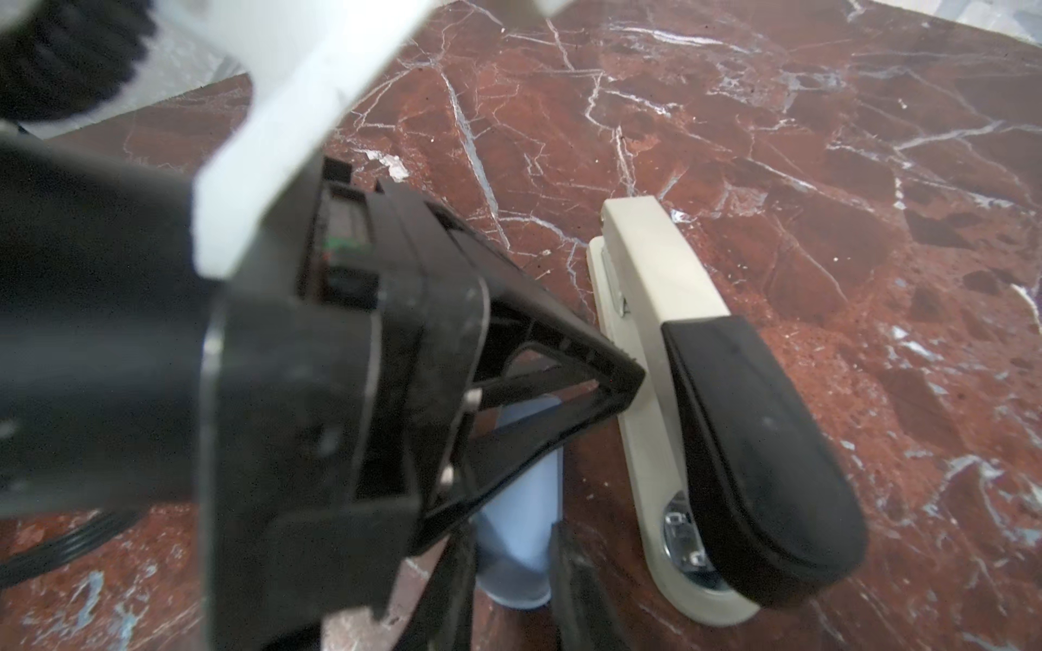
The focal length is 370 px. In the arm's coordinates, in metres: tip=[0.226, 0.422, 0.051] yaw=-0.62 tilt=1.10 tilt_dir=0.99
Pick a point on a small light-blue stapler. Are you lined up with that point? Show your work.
Small light-blue stapler: at (523, 522)
Spot straight below the gripper: (505, 542)
Gap right in the picture ≈ 0.005 m
Gap up in the picture ≈ 0.005 m
Picture right, in the arm's axes = (cos(yaw), sin(yaw)) = (cos(-0.62), sin(-0.62)) = (0.814, -0.581)
Picture up, in the arm's axes = (-sin(yaw), cos(yaw)) = (0.581, 0.814)
Move = gap right × picture right + gap up × picture up = 0.005 × (0.814, -0.581) + 0.005 × (0.581, 0.814) = (0.007, 0.001) m
Target = tip + move = (0.226, 0.422) + (0.007, 0.001) = (0.233, 0.423) m
Distance to move = √(0.007² + 0.001²) = 0.007 m
Lined up (within 0.02 m)? 0.007 < 0.02, so yes
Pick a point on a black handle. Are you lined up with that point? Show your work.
Black handle: at (677, 348)
Spot straight below the gripper: (505, 542)
Gap right in the picture ≈ 0.051 m
Gap up in the picture ≈ 0.042 m
Picture right, in the arm's axes = (cos(yaw), sin(yaw)) = (cos(-0.62), sin(-0.62)) = (0.814, -0.581)
Picture up, in the arm's axes = (-sin(yaw), cos(yaw)) = (0.581, 0.814)
Move = gap right × picture right + gap up × picture up = 0.051 × (0.814, -0.581) + 0.042 × (0.581, 0.814) = (0.066, 0.005) m
Target = tip + move = (0.226, 0.422) + (0.066, 0.005) = (0.292, 0.427) m
Distance to move = √(0.066² + 0.005²) = 0.066 m
Lined up (within 0.02 m)? 0.066 ≥ 0.02, so no
